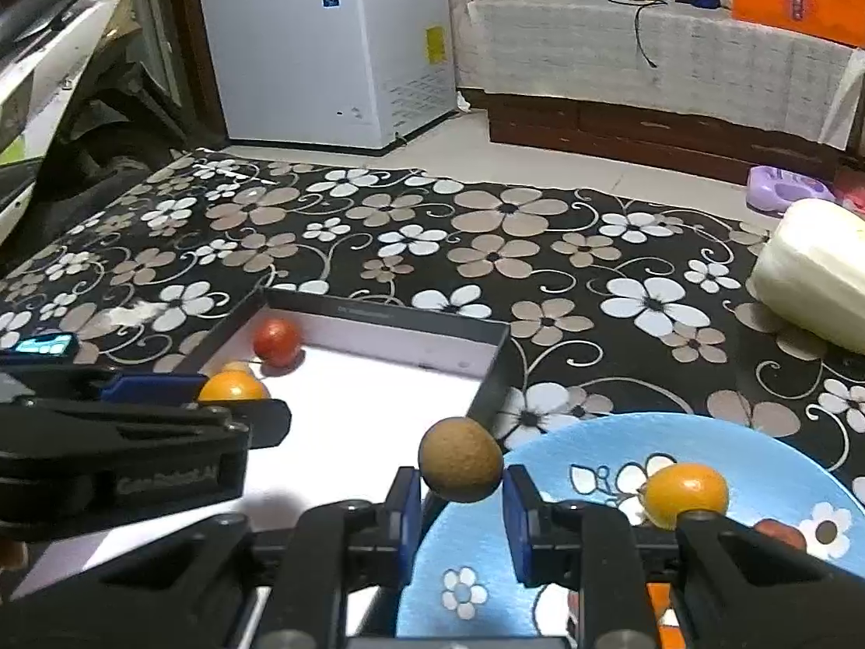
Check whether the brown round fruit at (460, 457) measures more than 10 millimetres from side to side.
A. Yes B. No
A.
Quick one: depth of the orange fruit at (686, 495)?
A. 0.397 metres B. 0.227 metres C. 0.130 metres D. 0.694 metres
B.
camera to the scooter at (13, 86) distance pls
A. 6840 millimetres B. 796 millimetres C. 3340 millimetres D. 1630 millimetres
B.
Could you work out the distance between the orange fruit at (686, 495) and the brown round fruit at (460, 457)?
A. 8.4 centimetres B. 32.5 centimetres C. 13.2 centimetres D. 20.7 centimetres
C.
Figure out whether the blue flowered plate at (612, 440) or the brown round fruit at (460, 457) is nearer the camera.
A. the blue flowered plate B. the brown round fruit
B.
